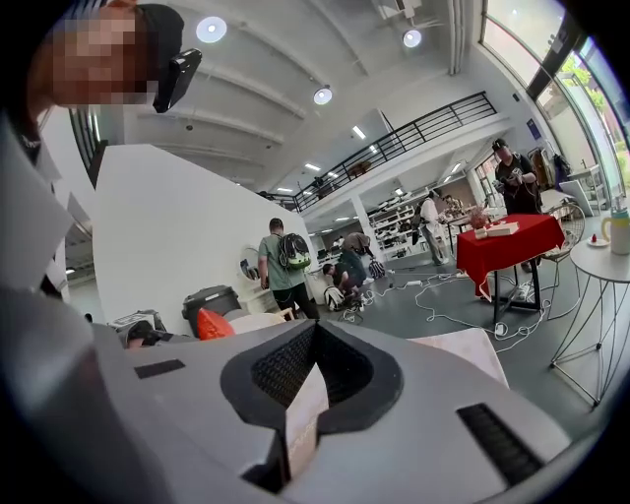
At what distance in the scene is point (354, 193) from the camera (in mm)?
4659

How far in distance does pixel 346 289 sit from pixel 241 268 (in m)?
1.87

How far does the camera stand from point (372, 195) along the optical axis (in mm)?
5068

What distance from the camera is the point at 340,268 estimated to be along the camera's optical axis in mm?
2604

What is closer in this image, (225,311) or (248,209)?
(225,311)

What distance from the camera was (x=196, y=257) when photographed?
1.74 meters

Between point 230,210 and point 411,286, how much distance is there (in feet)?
10.99

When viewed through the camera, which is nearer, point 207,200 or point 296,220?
point 207,200

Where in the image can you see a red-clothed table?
(512, 247)

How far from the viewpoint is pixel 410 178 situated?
4.21 meters

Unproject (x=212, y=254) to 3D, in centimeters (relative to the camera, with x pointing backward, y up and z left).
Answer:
(-194.0, -13.3, 156.9)

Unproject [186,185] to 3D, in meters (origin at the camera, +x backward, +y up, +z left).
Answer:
(-1.835, 0.970, 2.111)

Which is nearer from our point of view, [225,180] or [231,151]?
[225,180]

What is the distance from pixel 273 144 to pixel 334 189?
11.325ft

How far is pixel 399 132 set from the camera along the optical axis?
360.0 cm

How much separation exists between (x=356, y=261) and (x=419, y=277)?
4.016ft

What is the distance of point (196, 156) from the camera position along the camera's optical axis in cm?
434.4

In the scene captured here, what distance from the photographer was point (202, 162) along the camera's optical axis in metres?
4.80
